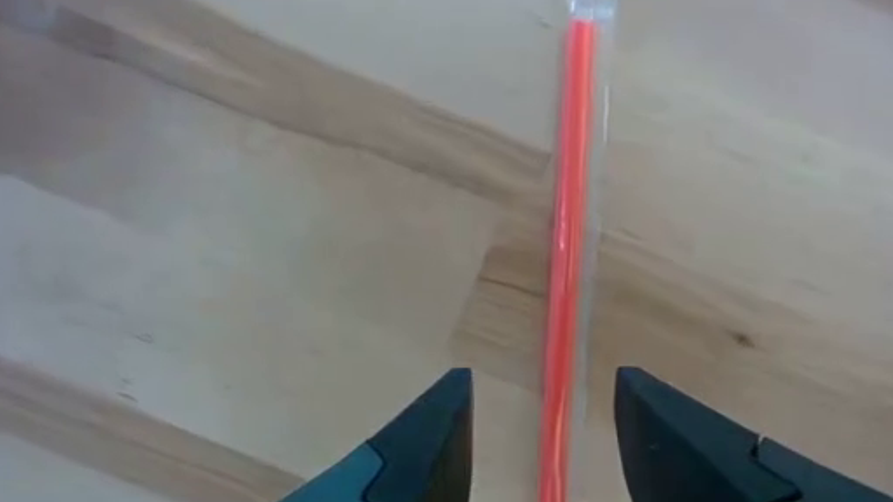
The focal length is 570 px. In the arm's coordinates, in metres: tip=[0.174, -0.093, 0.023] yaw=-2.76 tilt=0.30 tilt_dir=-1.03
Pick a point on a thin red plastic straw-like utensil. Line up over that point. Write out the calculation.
Thin red plastic straw-like utensil: pixel (562, 253)
Spot straight below the gripper: (555, 367)
Error right in the picture ~ 0.002 m
Error up in the picture ~ 0.028 m
Picture right, in the arm's axes = (cos(yaw), sin(yaw)) = (cos(-2.76), sin(-2.76)) = (-0.928, -0.372)
Picture up, in the arm's axes = (-sin(yaw), cos(yaw)) = (0.372, -0.928)
Move = error right * picture right + error up * picture up = 0.002 * (-0.928, -0.372) + 0.028 * (0.372, -0.928) = (0.009, -0.027) m
Goal = tip + move = (0.174, -0.093) + (0.009, -0.027) = (0.183, -0.120) m
Length of the move = sqrt(0.009**2 + (-0.027)**2) = 0.028 m
Lined up before the move (within 0.02 m)? 0.028 >= 0.02, so no
